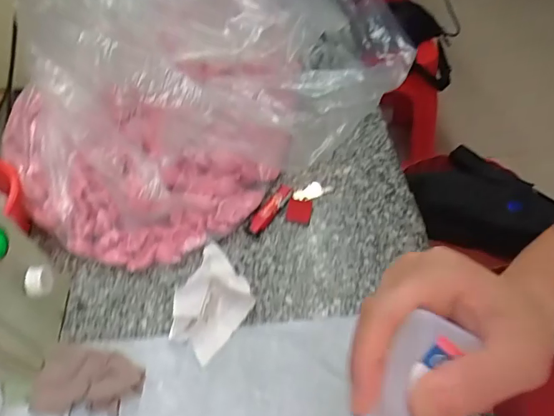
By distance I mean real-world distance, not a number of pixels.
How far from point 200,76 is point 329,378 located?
382 mm

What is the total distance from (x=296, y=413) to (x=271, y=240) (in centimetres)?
18.4

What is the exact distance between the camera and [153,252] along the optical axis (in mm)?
473

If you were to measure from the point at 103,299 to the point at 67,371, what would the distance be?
0.320ft

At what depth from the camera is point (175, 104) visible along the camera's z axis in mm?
390

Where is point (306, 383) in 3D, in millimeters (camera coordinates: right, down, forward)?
(26, 155, 387)

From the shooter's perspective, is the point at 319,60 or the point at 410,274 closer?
the point at 410,274

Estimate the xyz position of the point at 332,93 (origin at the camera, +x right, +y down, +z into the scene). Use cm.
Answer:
(6.4, -13.1, 50.0)

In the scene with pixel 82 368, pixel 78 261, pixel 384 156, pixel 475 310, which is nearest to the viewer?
pixel 475 310

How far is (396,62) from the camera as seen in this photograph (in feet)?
1.978

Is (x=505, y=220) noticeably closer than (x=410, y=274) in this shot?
No

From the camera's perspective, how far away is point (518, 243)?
0.682m

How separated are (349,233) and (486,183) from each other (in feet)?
1.196

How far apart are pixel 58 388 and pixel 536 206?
656 mm

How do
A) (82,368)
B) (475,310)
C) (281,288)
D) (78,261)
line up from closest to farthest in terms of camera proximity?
(475,310), (82,368), (281,288), (78,261)

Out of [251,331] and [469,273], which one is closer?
[469,273]

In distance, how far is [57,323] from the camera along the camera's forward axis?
0.441m

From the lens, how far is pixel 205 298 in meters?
0.405

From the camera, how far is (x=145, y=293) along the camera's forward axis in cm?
46.6

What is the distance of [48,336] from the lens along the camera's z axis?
412mm

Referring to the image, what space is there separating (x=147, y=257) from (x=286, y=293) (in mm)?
156

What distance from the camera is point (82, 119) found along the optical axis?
41.7cm

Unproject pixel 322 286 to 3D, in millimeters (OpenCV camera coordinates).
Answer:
(46, 80, 447)
